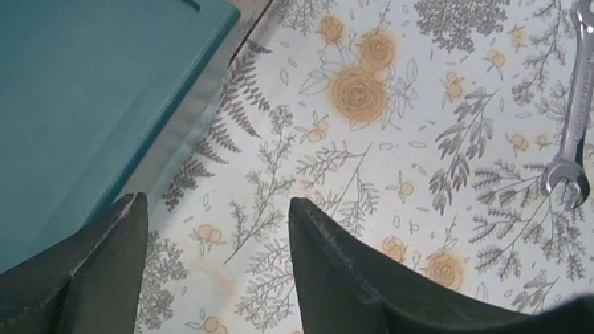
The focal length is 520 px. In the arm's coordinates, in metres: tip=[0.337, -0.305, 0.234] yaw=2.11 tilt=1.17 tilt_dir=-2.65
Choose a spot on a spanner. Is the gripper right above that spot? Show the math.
Spanner: pixel (566, 170)
Spot straight below the gripper: (187, 260)
Error right in the picture: about 0.285 m
Error up in the picture: about 0.068 m
Picture right, in the arm's axes = (cos(yaw), sin(yaw)) = (cos(2.11), sin(2.11)) = (-0.513, 0.858)
Picture up, in the arm's axes = (-sin(yaw), cos(yaw)) = (-0.858, -0.513)
Move = error right * picture right + error up * picture up = 0.285 * (-0.513, 0.858) + 0.068 * (-0.858, -0.513) = (-0.205, 0.210) m
Goal = tip + move = (0.337, -0.305) + (-0.205, 0.210) = (0.132, -0.095) m
Distance to move = sqrt((-0.205)^2 + 0.210^2) = 0.293 m
Lined up (within 0.02 m)? 0.293 >= 0.02, so no
